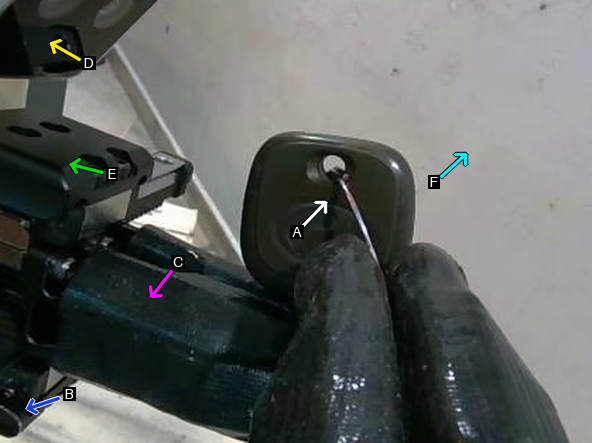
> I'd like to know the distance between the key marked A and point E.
Estimated: 5.0cm.
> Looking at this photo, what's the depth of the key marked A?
Somewhere near 11.8cm.
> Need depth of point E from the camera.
11.6cm.
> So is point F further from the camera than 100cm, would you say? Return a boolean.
false
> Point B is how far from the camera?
About 13.0cm.
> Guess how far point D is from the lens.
The camera is 12.6cm from point D.
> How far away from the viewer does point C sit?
11.7cm, roughly.
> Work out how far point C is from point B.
roughly 4.1cm
